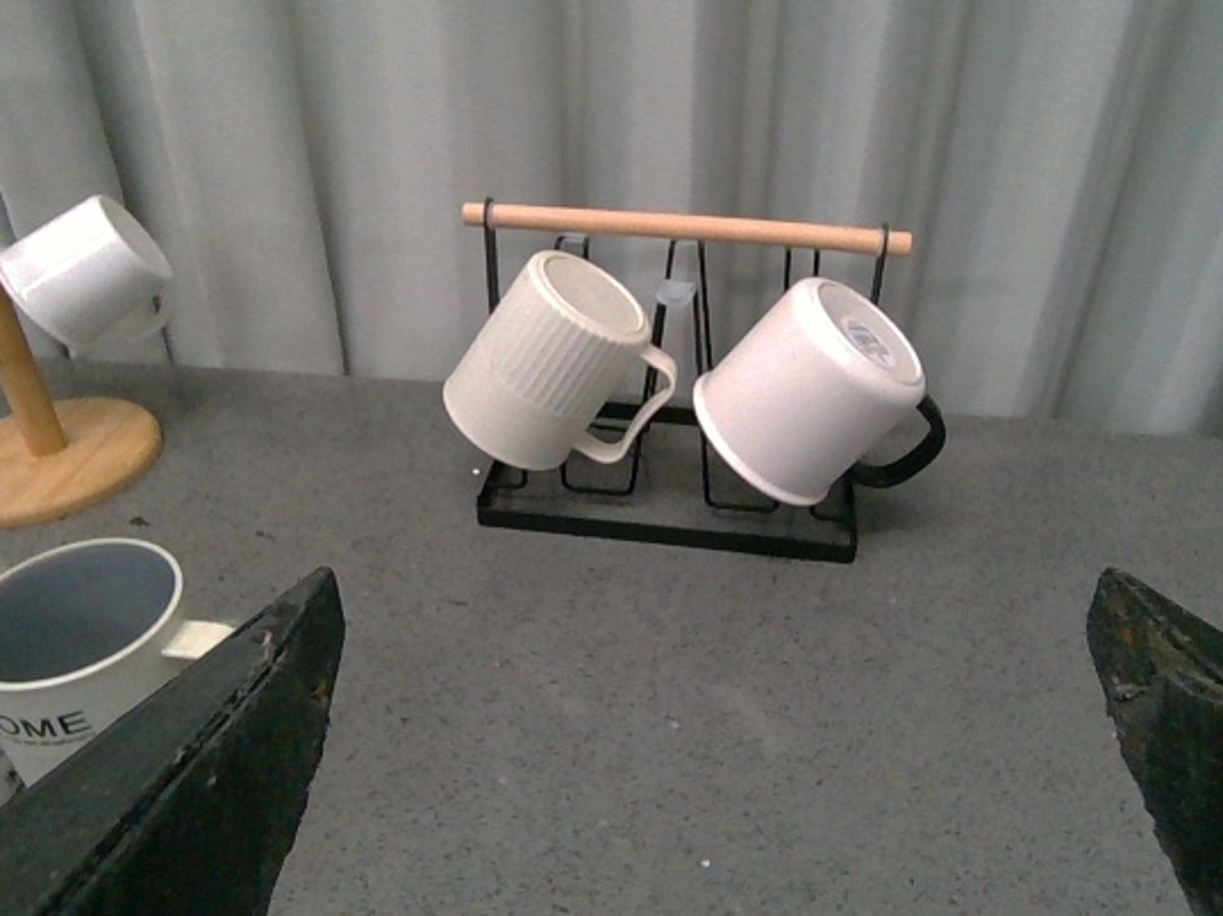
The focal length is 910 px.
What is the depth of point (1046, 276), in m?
0.615
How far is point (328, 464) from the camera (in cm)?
60.2
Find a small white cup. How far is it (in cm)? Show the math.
Position in the image: (89, 276)
Edge pixels: (30, 316), (157, 245)
Span in the image = sqrt((157 - 30)^2 + (316 - 245)^2) = 145 px
Real span: about 8.3 cm
Depth = focal length * real span / span in the image = 910 * 8.3 / 145 = 52.1 cm
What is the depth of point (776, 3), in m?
0.584
